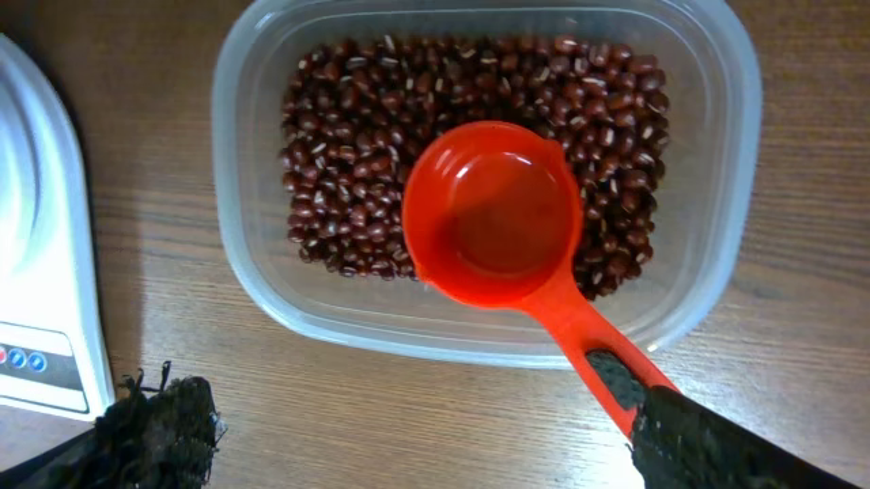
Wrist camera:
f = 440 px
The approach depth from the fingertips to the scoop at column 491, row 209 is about 7 cm.
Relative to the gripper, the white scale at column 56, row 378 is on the left.
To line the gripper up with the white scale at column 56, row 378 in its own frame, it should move 22 cm to the left and 10 cm down.
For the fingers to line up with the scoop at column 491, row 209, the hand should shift 2 cm to the right.
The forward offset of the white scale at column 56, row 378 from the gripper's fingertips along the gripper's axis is 12 cm.
